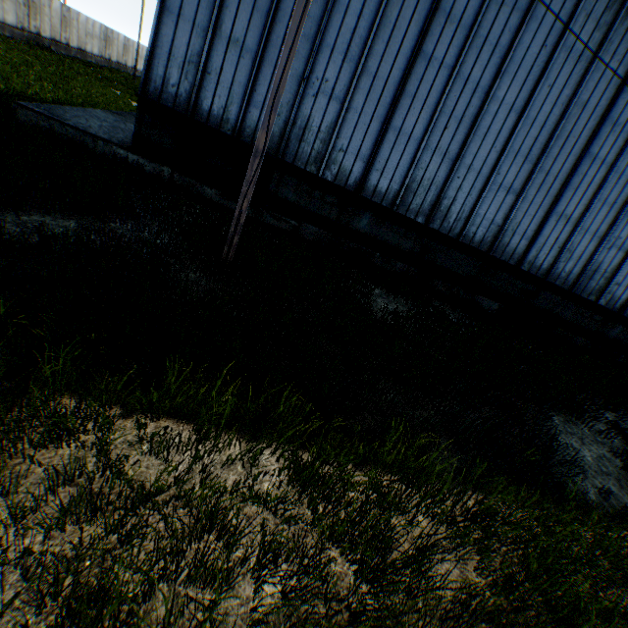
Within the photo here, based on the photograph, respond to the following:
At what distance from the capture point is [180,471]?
299cm

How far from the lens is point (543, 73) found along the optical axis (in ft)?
34.3

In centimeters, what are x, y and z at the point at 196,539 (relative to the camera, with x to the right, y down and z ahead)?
(-104, 200, 278)

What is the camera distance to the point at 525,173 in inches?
450

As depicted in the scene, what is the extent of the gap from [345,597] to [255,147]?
21.0 feet

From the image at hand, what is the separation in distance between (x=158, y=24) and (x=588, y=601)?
14640 millimetres

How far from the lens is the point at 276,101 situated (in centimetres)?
535

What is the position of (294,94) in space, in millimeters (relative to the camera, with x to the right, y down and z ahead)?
(-595, -6821, 9766)

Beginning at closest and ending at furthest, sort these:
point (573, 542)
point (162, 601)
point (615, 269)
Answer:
point (162, 601), point (573, 542), point (615, 269)

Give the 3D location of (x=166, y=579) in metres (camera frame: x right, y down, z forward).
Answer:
(-1.16, 2.08, 2.46)

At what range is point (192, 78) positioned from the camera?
9312 millimetres

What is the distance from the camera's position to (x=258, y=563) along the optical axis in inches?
110

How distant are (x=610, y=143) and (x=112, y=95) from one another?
947 inches

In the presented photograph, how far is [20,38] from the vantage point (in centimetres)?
2386

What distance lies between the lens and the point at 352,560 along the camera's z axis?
299 cm

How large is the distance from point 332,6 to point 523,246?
412 inches

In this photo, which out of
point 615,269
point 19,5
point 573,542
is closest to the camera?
point 573,542

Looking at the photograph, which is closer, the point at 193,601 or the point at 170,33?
the point at 193,601

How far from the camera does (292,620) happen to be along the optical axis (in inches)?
102

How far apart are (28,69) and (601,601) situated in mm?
25963

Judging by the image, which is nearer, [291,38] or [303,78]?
[291,38]

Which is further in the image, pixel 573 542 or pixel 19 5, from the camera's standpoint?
pixel 19 5

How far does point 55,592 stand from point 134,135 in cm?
1130
